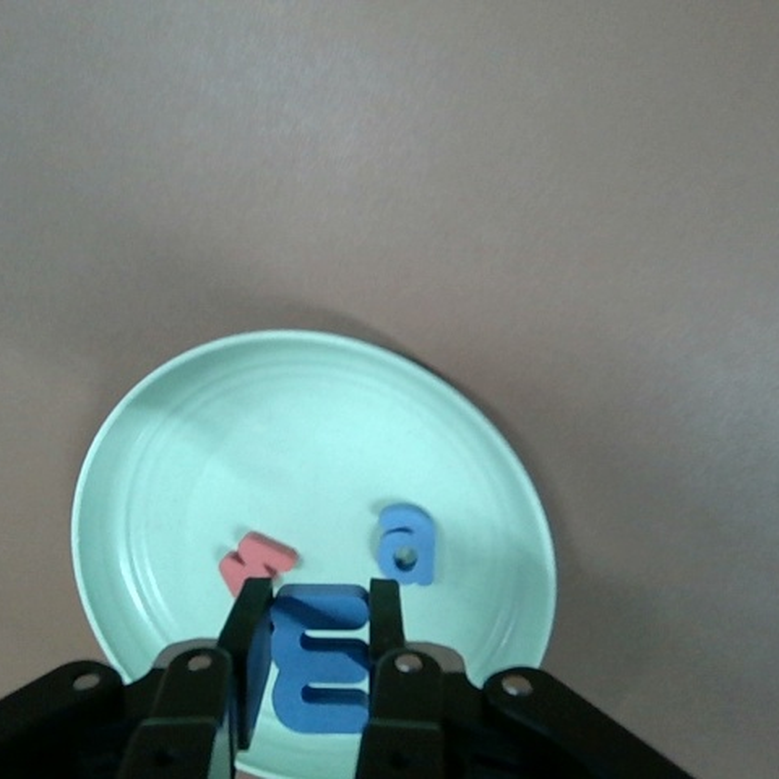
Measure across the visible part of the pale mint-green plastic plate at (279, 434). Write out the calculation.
True size: about 19.0 cm
Edge pixels: (75, 504), (541, 508)
Apparent size = sqrt((541 - 75)^2 + (508 - 504)^2) = 466 px
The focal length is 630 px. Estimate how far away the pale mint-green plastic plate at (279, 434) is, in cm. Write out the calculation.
Depth = focal length * true size / apparent size = 630 * 19.0 / 466 = 25.7 cm
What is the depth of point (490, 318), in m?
0.245
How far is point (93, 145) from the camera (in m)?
0.257
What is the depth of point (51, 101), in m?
0.257
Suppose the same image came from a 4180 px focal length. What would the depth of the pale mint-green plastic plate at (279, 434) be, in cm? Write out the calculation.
Depth = focal length * true size / apparent size = 4180 * 19.0 / 466 = 170.4 cm
